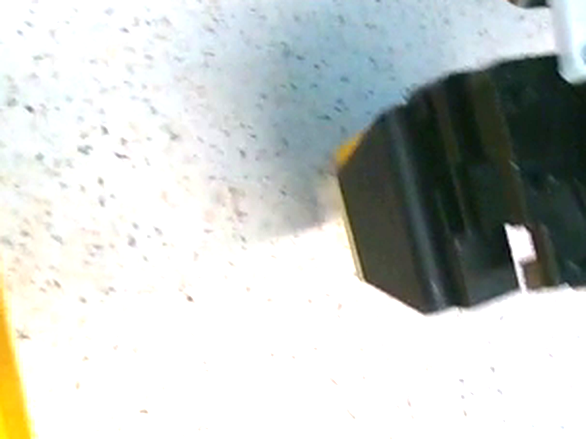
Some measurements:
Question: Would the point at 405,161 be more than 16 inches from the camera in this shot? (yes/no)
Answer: No

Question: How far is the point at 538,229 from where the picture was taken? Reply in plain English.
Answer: Its depth is about 7 inches.

